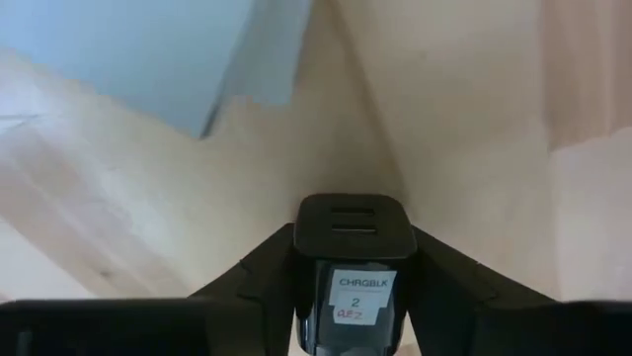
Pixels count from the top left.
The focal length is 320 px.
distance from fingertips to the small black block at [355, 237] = 2.6 cm.
